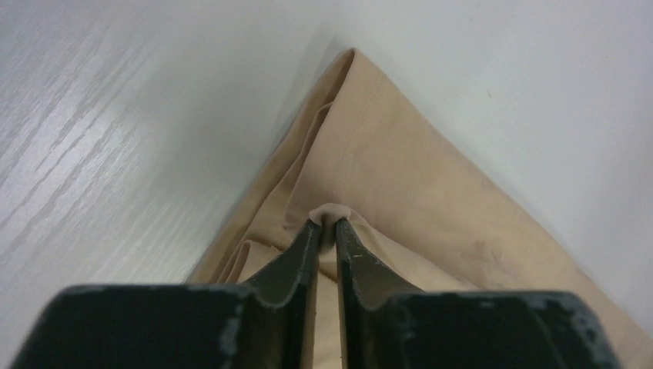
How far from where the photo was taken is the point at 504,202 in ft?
0.844

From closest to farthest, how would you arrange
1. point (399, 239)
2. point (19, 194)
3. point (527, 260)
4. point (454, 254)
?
point (19, 194), point (399, 239), point (454, 254), point (527, 260)

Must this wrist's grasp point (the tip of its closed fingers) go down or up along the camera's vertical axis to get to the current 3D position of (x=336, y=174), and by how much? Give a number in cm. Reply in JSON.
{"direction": "up", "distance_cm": 2.5}

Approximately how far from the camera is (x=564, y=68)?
266 mm

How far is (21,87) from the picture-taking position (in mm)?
120

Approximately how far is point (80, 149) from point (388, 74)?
0.503ft

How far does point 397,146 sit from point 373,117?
1.00 inches

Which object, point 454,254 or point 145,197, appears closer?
point 145,197

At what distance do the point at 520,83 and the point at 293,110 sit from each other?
0.179 metres

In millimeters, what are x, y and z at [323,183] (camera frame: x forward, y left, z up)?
(183, 5, 2)

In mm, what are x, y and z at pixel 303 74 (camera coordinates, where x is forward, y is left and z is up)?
(168, 14, 56)

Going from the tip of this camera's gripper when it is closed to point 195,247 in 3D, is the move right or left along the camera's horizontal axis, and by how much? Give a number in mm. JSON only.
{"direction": "left", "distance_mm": 64}

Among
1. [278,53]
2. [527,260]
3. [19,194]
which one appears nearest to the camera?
[19,194]

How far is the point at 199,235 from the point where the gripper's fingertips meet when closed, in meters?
0.063

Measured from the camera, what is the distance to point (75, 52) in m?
0.125

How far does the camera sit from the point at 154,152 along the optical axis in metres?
0.144

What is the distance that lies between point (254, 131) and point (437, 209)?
134 mm

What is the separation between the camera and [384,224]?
8.28 inches

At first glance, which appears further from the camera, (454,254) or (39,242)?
(454,254)

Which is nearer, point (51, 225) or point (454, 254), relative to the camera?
point (51, 225)

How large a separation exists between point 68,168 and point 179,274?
6.5 centimetres

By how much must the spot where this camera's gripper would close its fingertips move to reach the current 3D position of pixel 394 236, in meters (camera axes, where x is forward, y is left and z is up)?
(0.068, -0.043, -0.014)

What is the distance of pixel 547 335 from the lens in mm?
31

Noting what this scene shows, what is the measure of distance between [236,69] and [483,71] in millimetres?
165

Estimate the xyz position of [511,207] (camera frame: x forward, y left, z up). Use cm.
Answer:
(26.3, -14.2, -1.7)

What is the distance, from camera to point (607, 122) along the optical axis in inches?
12.31

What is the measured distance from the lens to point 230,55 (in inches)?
5.92
